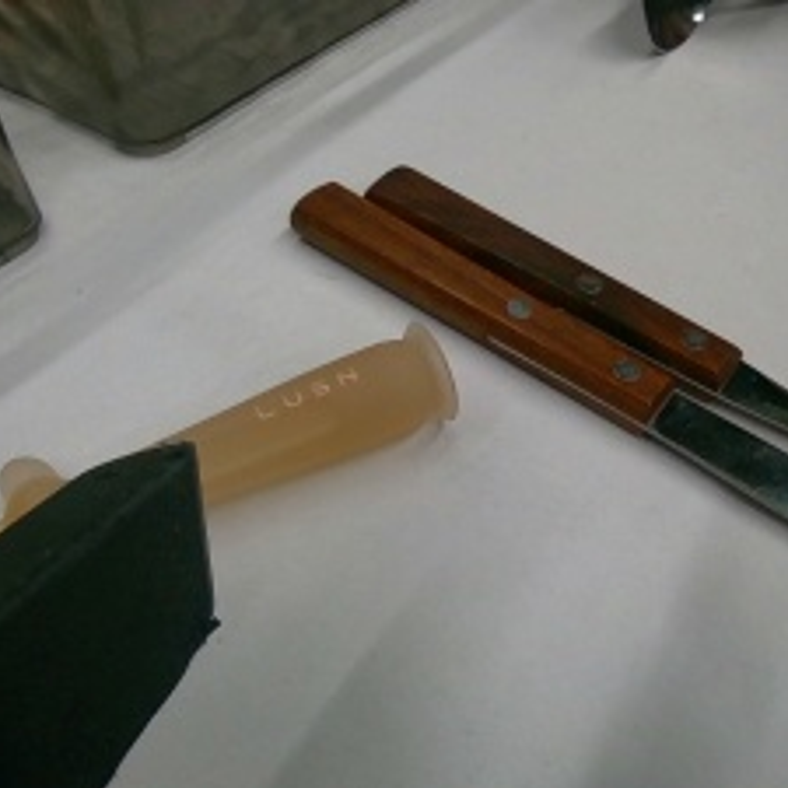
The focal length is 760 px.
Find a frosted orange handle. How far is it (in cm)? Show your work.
Location: (355, 404)
Endpoints: (297, 380), (332, 461)
Size in the image = sqrt((332 - 297)^2 + (461 - 380)^2) = 88 px
Real size: about 1.6 cm
Distance from the camera = focal length * real size / size in the image = 760 * 1.6 / 88 = 13.8 cm
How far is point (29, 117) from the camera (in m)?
0.205
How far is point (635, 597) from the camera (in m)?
0.139
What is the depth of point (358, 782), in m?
0.116
